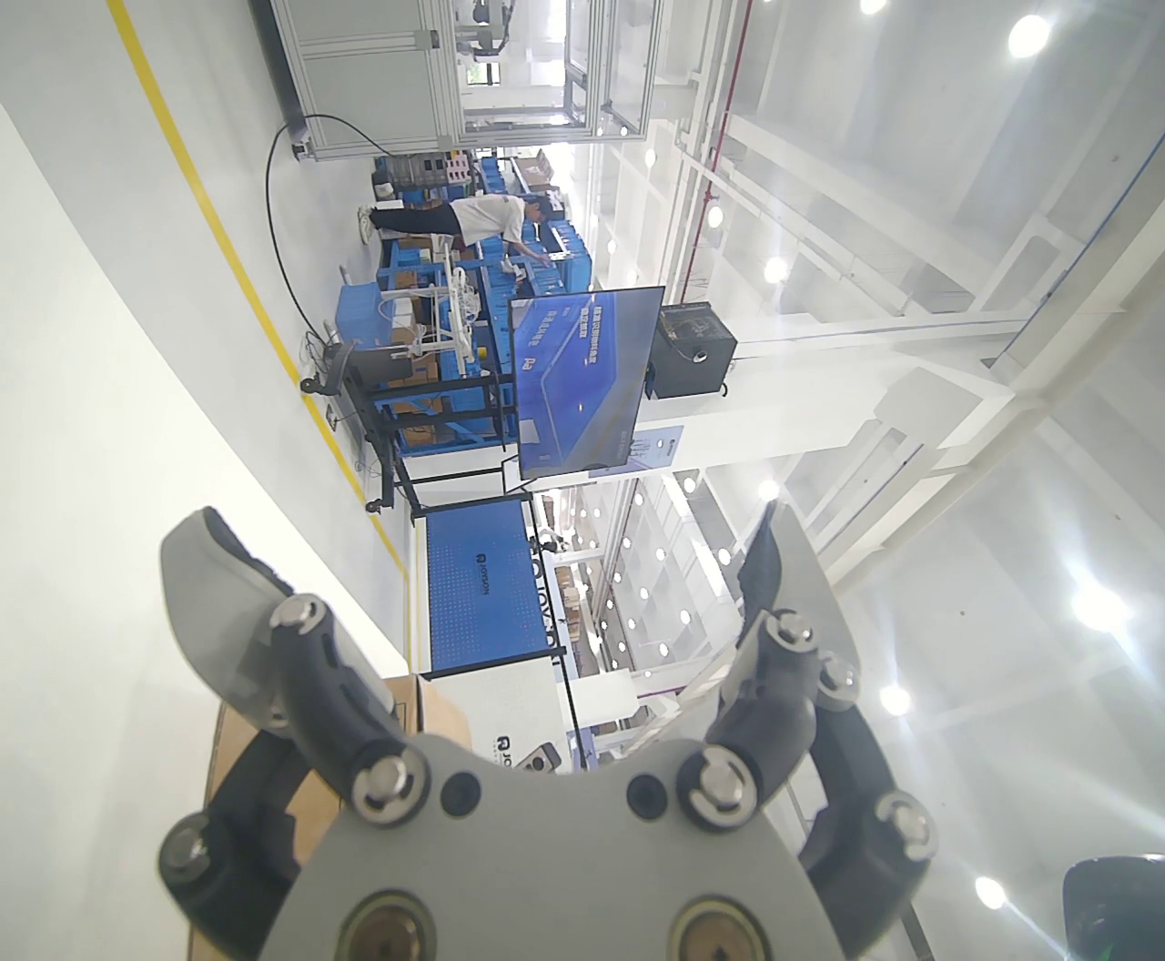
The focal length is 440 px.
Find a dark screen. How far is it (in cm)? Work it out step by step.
Pixel: (583, 384)
Edges: (516, 386), (645, 381)
Apparent size = sqrt((645 - 516)^2 + (386 - 381)^2) = 129 px
Physical size ≈ 78.7 cm
Depth = focal length * physical size / apparent size = 440 * 78.7 / 129 = 268.4 cm
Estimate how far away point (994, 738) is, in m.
3.873
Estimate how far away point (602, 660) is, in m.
6.402
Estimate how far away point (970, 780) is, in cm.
400.2
